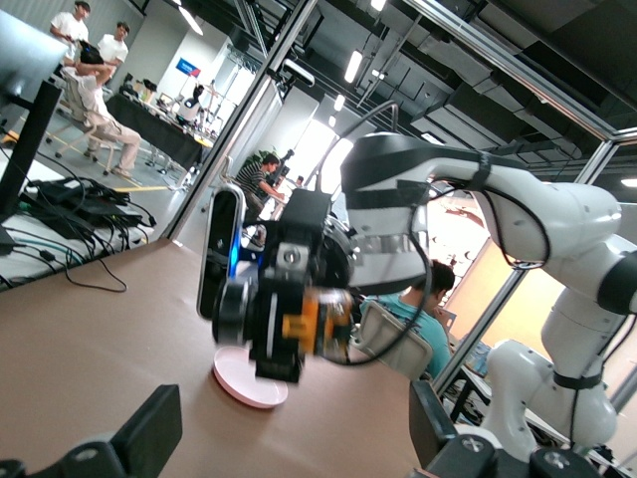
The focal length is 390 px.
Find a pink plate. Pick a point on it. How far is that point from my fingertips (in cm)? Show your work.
Where the fingertips would meet: pixel (297, 389), depth: about 16.4 cm
Pink plate: pixel (233, 368), depth: about 87.2 cm
Ahead = object depth - fingertip depth = 87.2 - 16.4 = 70.8 cm
Right of the fingertips: about -18.9 cm
Down from the fingertips: about 22.2 cm
Total distance = sqrt(ahead^2 + right^2 + down^2) = sqrt(70.8^2 + (-18.9)^2 + 22.2^2) = 76.6 cm
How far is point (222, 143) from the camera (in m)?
1.399
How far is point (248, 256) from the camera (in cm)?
35.6
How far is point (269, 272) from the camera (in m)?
0.295
